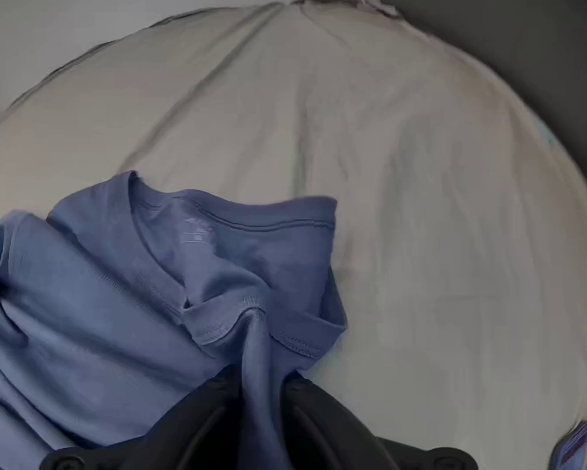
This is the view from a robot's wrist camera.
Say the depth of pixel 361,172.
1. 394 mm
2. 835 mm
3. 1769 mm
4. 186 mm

4

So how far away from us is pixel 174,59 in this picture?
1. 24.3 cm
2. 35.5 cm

2

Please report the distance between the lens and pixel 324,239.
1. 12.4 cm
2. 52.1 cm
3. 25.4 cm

1

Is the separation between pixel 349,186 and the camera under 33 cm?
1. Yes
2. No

1

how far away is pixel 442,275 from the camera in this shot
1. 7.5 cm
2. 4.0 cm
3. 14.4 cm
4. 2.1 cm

3

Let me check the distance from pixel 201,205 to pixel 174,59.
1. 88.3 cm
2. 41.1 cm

2

